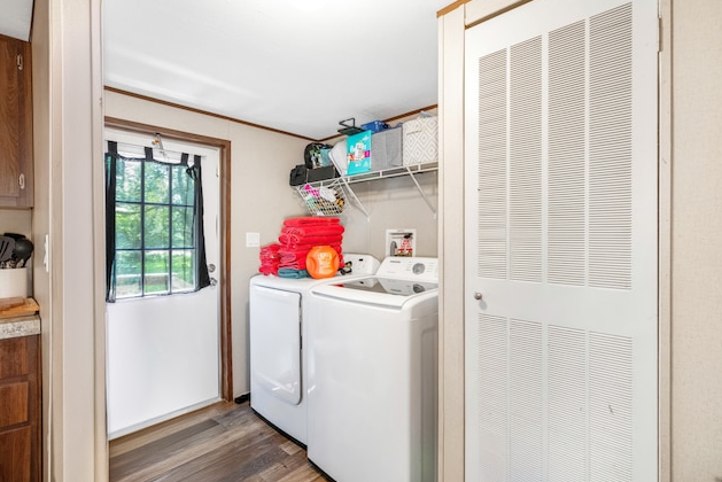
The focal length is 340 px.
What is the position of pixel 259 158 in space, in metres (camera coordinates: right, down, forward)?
(-0.83, -0.68, 2.80)

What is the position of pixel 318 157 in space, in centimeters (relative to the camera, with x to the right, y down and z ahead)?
(-35, -69, 282)

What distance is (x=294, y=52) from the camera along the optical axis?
5.44 ft

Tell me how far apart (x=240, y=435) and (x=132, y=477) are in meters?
0.60

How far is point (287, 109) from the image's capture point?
2406 millimetres

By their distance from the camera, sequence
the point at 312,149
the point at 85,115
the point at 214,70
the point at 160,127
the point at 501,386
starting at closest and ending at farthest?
the point at 85,115 → the point at 501,386 → the point at 214,70 → the point at 160,127 → the point at 312,149

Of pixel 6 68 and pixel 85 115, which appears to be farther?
pixel 6 68

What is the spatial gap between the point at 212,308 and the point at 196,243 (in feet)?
1.68

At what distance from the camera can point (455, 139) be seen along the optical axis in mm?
1321

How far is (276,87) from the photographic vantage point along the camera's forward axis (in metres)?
2.05

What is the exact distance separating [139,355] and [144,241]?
0.77 metres

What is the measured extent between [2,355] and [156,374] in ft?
3.35

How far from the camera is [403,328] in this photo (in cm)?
149

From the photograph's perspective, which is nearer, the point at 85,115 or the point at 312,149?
the point at 85,115

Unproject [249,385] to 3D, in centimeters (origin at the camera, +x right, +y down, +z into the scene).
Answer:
(-90, 116, 277)

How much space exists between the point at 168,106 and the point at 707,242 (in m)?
2.81

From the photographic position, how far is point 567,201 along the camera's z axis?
3.50ft

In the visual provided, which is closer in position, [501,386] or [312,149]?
[501,386]

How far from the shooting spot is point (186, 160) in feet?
8.25

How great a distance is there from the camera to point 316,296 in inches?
76.1

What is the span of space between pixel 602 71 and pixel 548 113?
168 mm

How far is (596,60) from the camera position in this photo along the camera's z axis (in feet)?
3.30

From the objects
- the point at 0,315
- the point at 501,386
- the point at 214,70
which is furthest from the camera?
the point at 214,70
